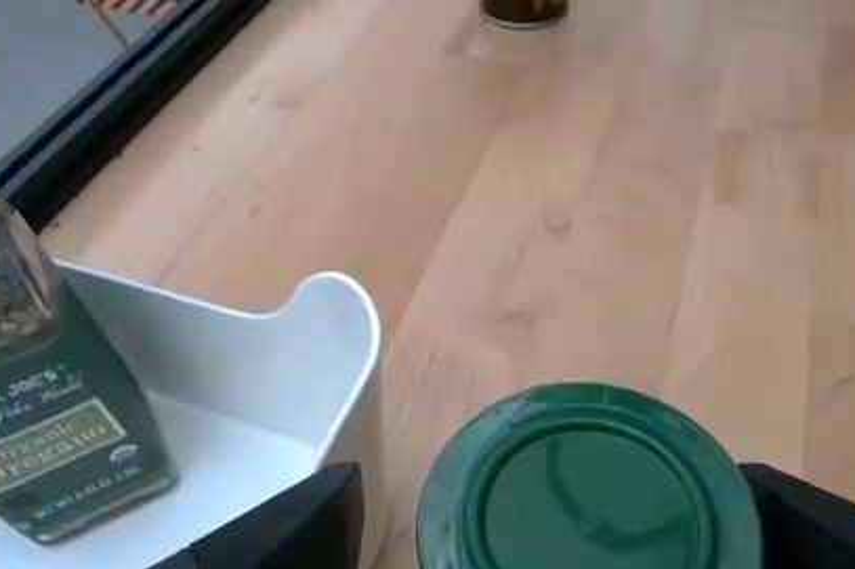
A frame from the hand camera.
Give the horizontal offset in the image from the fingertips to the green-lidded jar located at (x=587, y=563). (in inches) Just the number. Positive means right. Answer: 0.1
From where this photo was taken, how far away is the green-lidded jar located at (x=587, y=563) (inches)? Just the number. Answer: 3.2
